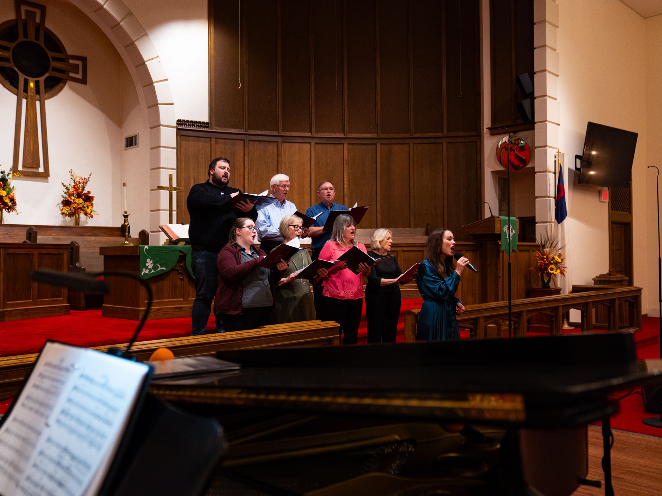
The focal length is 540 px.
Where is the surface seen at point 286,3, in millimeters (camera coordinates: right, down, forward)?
(-697, -3812, 8482)

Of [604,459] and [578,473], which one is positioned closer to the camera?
[578,473]

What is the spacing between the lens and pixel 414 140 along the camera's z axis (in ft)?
29.0

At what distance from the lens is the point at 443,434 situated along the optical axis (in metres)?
1.42

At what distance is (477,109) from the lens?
28.4 ft

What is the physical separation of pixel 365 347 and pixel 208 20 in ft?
25.5

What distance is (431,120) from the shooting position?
8834 millimetres

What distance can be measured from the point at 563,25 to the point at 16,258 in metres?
7.79

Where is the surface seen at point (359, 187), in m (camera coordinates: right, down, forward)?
(0.47, -0.99, 8.85)

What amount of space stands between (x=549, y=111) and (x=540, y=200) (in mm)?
1222

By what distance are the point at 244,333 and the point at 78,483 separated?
2099 millimetres

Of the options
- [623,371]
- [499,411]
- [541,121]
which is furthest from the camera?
[541,121]

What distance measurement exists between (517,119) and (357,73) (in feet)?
8.53

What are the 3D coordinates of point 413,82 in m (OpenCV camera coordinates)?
(1.35, -2.68, 8.84)

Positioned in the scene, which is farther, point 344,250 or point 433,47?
point 433,47

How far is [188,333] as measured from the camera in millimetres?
4640

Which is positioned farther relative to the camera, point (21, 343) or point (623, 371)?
point (21, 343)

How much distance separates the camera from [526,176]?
28.4 ft

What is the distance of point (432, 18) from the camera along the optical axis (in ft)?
28.9

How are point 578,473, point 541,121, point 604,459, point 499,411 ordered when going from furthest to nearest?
point 541,121 → point 604,459 → point 578,473 → point 499,411

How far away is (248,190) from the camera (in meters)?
8.25

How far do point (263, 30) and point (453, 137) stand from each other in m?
3.40

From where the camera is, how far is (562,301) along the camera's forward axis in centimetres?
547
